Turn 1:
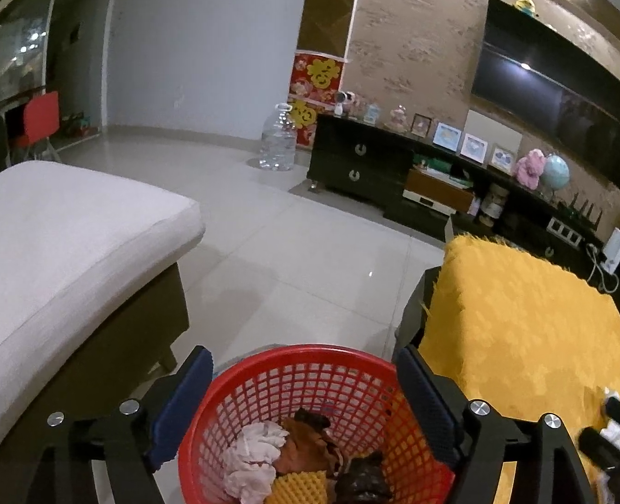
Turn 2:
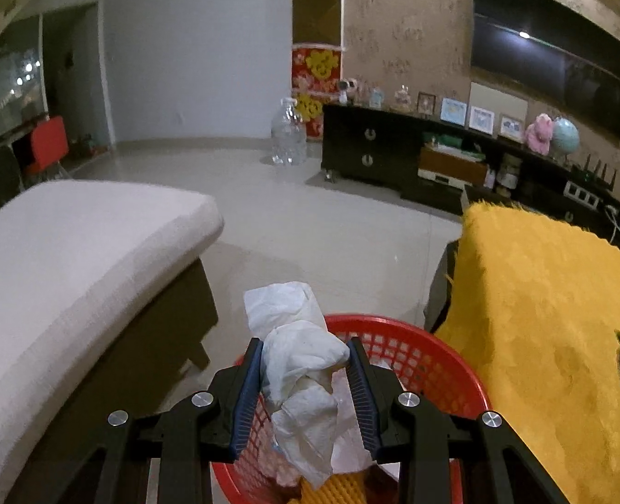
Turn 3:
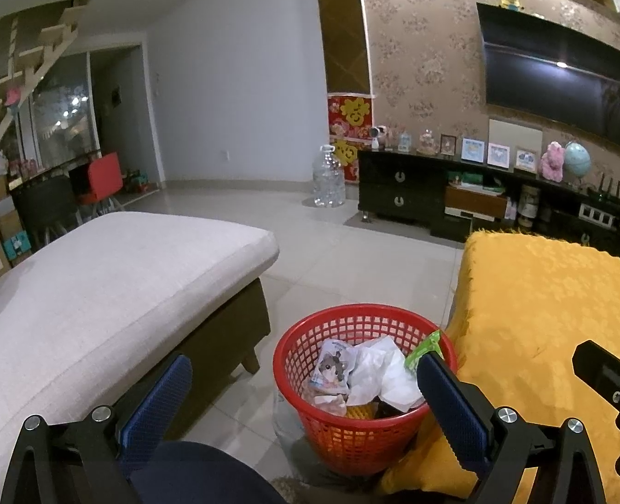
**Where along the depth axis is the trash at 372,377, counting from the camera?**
The trash at 372,377 sits about 31.9 centimeters away.

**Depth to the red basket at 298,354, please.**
It's about 35.1 centimeters away.

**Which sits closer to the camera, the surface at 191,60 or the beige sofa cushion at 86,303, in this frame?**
The closer one is the beige sofa cushion at 86,303.

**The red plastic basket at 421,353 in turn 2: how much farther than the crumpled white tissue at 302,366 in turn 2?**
13.2 centimeters.

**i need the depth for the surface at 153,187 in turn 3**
339.4 centimeters, roughly.

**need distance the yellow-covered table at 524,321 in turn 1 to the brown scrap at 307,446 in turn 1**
Around 35.8 centimeters.

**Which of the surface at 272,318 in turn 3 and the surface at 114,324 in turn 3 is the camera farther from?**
The surface at 272,318 in turn 3 is the more distant one.

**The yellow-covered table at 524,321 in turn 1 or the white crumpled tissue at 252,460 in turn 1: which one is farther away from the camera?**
Farther: the yellow-covered table

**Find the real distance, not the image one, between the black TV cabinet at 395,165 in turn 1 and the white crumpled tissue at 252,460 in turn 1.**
Best guess: 135.0 centimeters.

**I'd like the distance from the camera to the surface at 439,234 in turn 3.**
Looks like 148.3 centimeters.

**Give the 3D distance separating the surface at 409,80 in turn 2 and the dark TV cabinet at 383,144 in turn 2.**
I get 57.6 centimeters.

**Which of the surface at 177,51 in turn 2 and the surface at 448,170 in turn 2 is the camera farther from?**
The surface at 177,51 in turn 2 is further away.

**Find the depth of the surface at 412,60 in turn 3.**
Roughly 147.0 centimeters.

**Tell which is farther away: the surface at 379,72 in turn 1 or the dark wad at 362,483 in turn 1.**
Probably the surface at 379,72 in turn 1.

